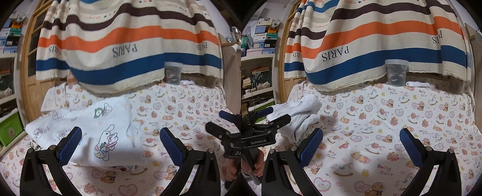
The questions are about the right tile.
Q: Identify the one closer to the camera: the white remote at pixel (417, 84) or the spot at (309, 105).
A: Looks like the spot at (309, 105).
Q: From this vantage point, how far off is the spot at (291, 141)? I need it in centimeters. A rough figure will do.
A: The spot at (291, 141) sits about 16 cm away.
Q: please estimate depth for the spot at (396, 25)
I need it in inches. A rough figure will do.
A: It's 12 in away.
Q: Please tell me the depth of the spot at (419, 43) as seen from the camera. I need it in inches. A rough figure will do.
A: 11 in or so.
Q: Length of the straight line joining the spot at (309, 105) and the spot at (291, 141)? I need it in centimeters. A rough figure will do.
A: Estimated: 11 cm.
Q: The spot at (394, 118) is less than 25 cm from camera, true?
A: No
